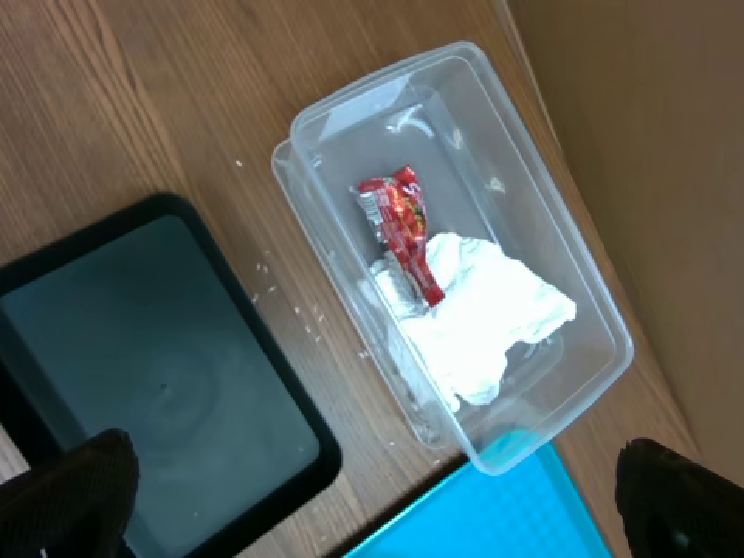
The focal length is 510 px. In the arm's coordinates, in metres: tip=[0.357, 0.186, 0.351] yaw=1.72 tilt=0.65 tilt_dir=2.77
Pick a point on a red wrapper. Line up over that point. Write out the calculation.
Red wrapper: pixel (389, 196)
Where the gripper would land: (227, 357)
Offset right in the image ≈ 0.136 m
Offset up in the image ≈ 0.147 m
Image right, in the arm's axes = (cos(yaw), sin(yaw)) = (cos(1.72), sin(1.72)) = (-0.149, 0.989)
Image up, in the arm's axes = (-sin(yaw), cos(yaw)) = (-0.989, -0.149)
Move = offset right × image right + offset up × image up = 0.136 × (-0.149, 0.989) + 0.147 × (-0.989, -0.149) = (-0.166, 0.113) m
Goal = tip + move = (0.357, 0.186) + (-0.166, 0.113) = (0.191, 0.299) m
Length of the move = √((-0.166)² + 0.113²) = 0.201 m
Already lined up (within 0.02 m)? 0.201 ≥ 0.02, so no
